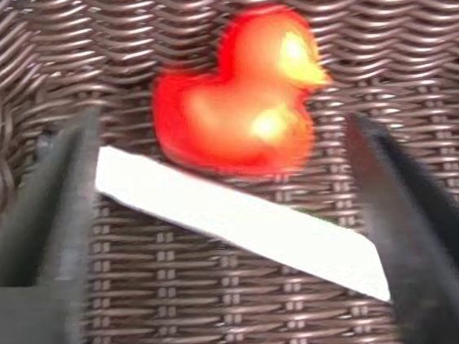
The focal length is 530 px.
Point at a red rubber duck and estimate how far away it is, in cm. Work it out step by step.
Location: (231, 118)
Endpoints: (241, 13), (241, 175)
Size in the image = 175 - 13 = 162 px
Actual size ≈ 4.9 cm
Depth = focal length · actual size / size in the image = 530 · 4.9 / 162 = 16.0 cm
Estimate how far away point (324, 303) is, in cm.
17.7
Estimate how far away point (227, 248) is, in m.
0.180
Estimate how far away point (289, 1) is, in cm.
15.2
